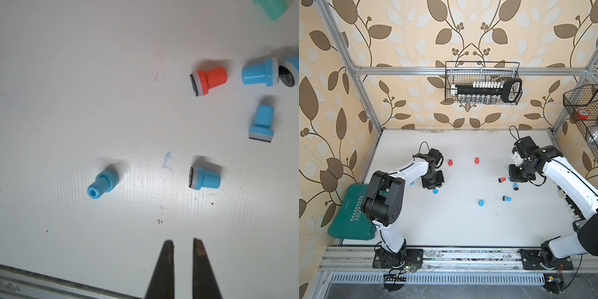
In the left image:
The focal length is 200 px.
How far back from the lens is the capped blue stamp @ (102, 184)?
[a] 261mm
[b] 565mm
a
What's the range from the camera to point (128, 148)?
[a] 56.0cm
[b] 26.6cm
b
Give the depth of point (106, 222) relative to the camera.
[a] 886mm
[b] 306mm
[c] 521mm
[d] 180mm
b
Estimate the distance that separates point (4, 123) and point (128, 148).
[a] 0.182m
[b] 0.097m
a
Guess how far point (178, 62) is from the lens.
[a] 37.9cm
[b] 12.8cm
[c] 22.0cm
c
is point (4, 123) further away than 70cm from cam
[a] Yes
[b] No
b
